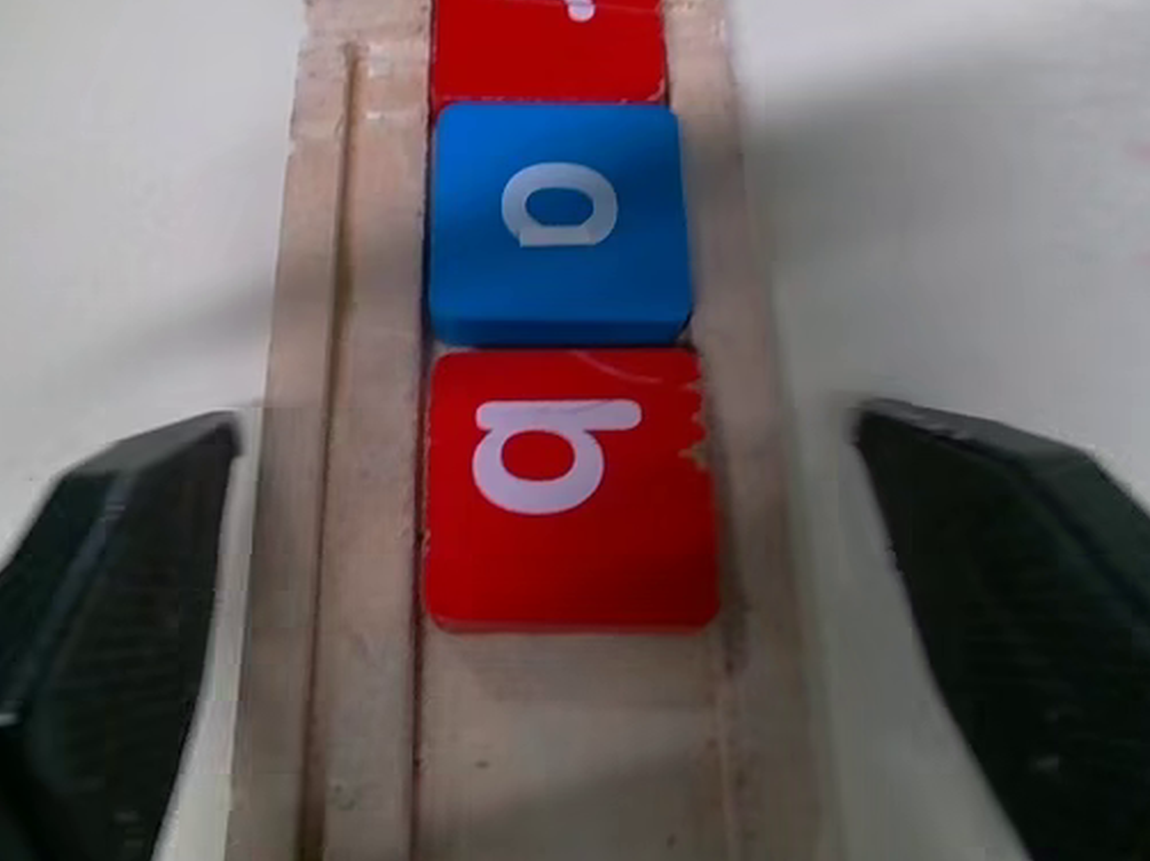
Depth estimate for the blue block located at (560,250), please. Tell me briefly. The blue block located at (560,250) lies at roughly 0.109 m from the camera.
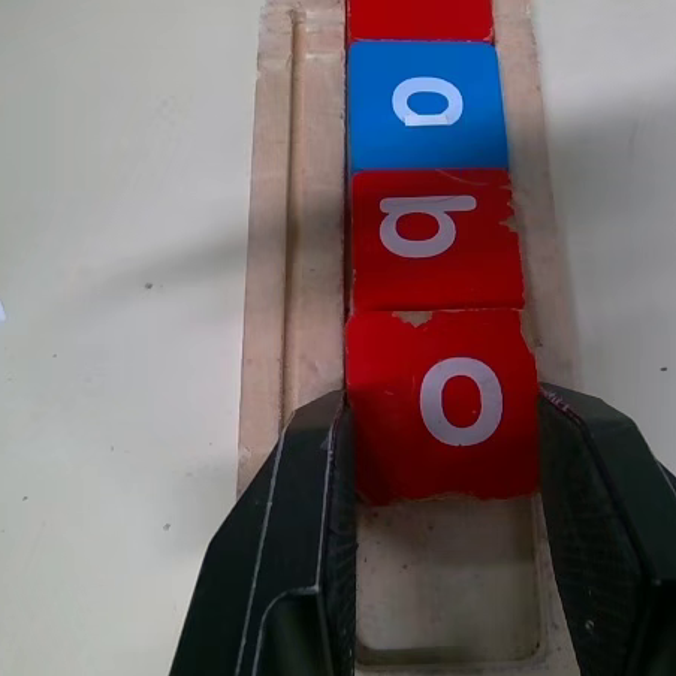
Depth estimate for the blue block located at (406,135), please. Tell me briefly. The blue block located at (406,135) lies at roughly 0.116 m from the camera.
